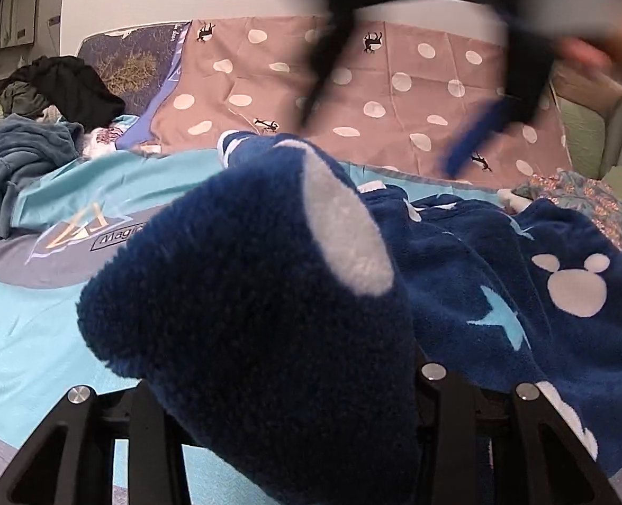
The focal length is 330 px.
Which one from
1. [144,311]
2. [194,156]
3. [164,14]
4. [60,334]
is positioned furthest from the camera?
[164,14]

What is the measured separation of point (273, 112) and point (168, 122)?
12.17 inches

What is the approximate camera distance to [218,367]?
0.176 feet

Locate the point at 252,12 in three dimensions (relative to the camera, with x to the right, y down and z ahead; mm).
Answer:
(-217, -894, 962)

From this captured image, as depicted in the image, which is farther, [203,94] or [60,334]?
[203,94]

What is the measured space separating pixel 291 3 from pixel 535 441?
4.321ft

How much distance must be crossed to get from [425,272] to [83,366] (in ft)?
0.91

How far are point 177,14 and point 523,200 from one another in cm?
133.3

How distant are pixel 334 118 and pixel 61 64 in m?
0.95

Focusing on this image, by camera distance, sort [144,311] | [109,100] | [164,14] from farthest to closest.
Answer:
1. [164,14]
2. [109,100]
3. [144,311]

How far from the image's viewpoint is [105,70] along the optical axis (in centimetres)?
90.4

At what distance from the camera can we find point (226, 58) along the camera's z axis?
932 millimetres

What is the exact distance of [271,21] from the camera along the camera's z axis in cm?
95.0

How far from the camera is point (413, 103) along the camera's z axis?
0.91 m

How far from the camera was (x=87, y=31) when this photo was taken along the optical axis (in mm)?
981

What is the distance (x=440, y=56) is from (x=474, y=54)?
15.6 cm

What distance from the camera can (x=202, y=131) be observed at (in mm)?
781

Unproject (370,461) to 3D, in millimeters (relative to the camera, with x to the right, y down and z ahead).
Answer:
(13, 47, 61)

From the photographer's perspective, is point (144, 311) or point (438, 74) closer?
point (144, 311)

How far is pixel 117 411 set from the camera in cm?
6.5

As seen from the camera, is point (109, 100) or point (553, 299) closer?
point (553, 299)

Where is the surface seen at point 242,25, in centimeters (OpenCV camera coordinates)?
(-24.4, -81.6, 94.4)

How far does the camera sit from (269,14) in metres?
0.96
